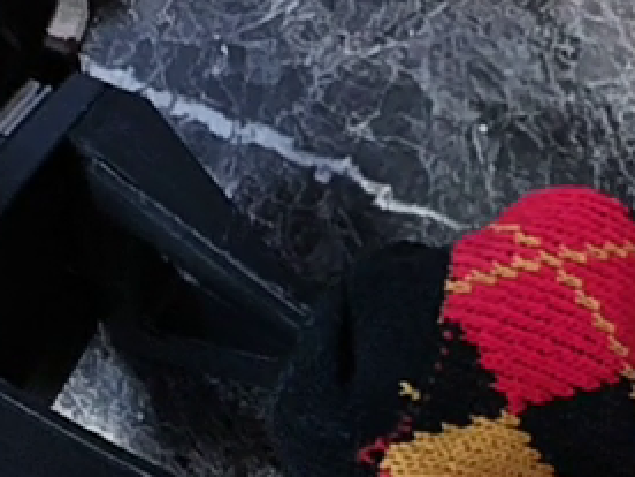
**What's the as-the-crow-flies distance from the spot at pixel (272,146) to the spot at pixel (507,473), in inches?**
4.8 in

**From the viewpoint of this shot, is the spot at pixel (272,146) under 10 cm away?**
No

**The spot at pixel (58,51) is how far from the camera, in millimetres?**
160 mm

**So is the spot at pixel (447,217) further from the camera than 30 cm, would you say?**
No

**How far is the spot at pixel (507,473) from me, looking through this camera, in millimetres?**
87 mm

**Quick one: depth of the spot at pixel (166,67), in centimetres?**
22.0 cm

